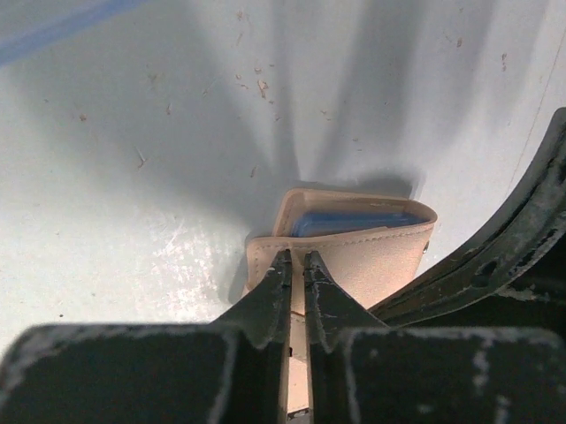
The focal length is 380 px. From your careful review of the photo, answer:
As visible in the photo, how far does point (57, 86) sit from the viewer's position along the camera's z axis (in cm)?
9.9

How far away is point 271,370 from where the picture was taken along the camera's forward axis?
0.05m

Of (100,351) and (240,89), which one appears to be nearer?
(100,351)

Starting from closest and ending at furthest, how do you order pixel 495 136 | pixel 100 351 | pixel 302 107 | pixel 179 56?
1. pixel 100 351
2. pixel 179 56
3. pixel 302 107
4. pixel 495 136

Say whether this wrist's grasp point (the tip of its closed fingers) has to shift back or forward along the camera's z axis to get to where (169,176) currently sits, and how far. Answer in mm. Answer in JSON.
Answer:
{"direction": "back", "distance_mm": 25}

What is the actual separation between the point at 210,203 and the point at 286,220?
32 mm

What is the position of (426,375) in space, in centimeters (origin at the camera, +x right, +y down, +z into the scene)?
(1.2, 1.4, 3.1)

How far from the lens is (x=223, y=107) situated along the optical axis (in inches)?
4.63

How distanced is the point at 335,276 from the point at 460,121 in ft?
0.28

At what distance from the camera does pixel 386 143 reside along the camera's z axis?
0.489ft

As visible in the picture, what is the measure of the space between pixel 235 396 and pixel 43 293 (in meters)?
0.12

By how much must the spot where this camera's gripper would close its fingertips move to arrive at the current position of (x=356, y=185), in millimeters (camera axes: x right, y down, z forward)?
(24, -30, 7)

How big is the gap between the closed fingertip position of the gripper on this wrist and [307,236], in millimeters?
10

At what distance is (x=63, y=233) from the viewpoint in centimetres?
12.2

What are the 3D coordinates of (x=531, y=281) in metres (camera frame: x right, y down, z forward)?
(0.062, 0.017, 0.090)

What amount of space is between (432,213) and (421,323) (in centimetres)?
6.9

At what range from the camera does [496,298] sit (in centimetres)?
9.6

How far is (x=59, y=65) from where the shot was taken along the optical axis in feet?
0.32

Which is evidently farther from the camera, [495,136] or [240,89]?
[495,136]

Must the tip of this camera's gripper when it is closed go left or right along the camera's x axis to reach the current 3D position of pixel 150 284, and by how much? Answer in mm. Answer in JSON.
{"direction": "left", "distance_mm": 56}

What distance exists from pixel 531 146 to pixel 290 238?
0.434 feet

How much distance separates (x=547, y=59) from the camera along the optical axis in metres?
0.15

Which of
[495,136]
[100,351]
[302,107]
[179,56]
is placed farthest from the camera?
[495,136]

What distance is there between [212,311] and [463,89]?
0.454 ft

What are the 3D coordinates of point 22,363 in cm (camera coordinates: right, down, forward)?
(-2.2, 1.3, 3.4)

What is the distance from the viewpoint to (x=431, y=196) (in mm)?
177
